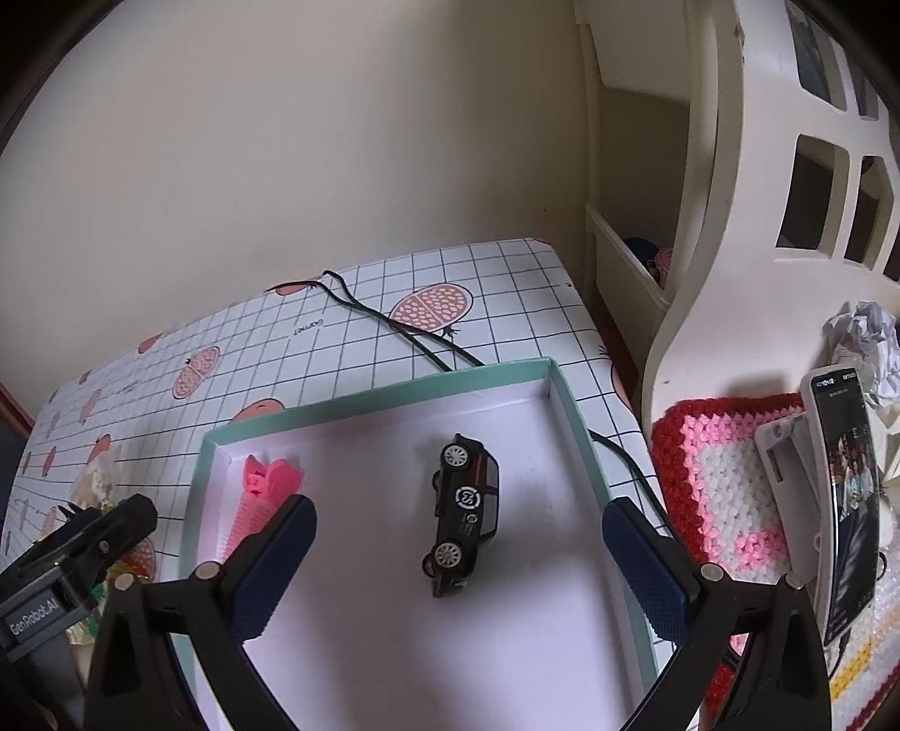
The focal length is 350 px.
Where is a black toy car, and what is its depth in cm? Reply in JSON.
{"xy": [467, 481], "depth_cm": 14.4}
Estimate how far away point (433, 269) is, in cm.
31.5
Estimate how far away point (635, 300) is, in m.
0.284
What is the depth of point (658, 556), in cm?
6.9
